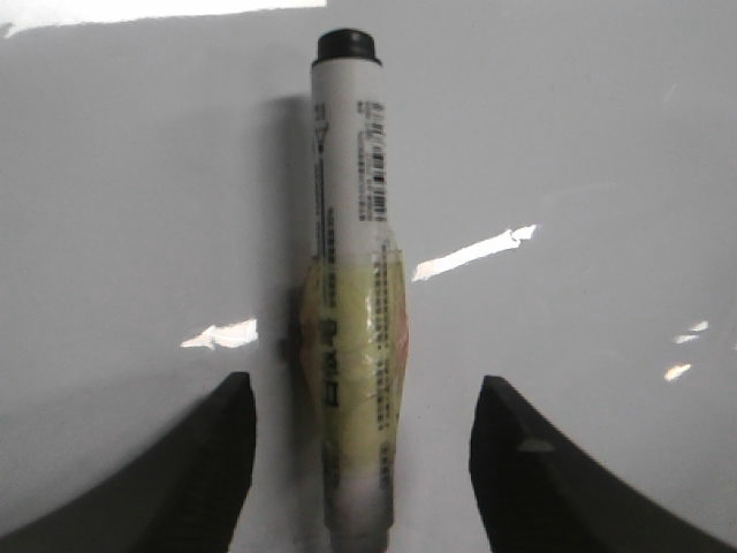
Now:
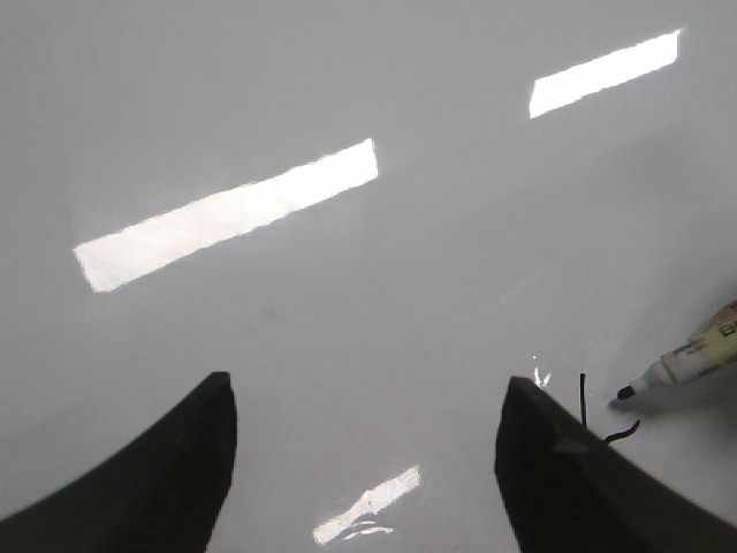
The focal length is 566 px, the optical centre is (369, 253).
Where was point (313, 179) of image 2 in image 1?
out of view
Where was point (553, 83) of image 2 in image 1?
out of view
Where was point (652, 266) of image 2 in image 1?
[677, 113]
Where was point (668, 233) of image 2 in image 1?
[707, 78]
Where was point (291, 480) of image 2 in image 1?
[42, 260]
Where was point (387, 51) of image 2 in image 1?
out of view
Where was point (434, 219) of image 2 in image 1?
out of view
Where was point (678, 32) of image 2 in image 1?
out of view
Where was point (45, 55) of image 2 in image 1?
out of view
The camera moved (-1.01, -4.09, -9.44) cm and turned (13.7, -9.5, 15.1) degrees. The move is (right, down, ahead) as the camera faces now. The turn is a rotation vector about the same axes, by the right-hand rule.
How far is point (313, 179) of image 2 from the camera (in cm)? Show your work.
Match in image 1: out of view, so can't triangulate
Depth ~ 24.8 cm
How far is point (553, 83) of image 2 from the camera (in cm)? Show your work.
Match in image 1: out of view, so can't triangulate
Depth ~ 31.3 cm
